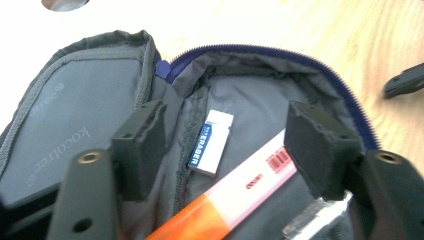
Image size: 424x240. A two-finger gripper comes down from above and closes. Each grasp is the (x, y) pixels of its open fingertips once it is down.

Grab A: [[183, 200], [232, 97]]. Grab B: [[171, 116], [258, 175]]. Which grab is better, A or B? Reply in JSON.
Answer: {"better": "A", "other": "blocked"}

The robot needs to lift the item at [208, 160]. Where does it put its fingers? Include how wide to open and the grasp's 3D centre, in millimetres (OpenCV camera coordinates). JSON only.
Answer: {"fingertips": [[183, 134], [239, 152]], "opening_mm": 41, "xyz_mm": [-1, 16, 151]}

